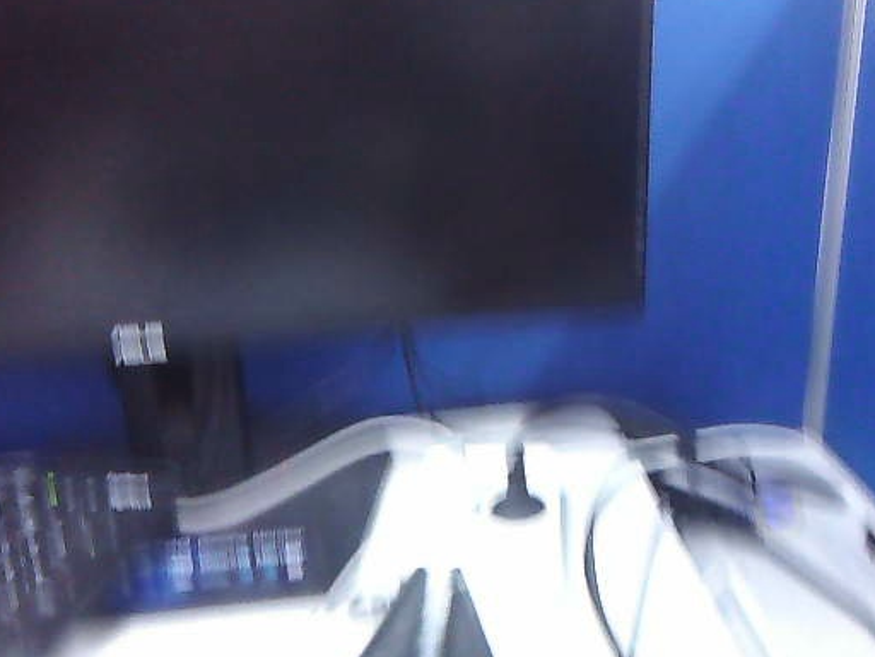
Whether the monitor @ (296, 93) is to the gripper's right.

No.

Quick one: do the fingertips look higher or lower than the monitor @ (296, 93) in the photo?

In the photo, the fingertips appear lower than the monitor @ (296, 93).

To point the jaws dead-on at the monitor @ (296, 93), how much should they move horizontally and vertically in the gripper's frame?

The gripper should go 11 cm to the left and 5 cm down.

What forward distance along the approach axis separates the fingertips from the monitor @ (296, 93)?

I'd say 35 cm.

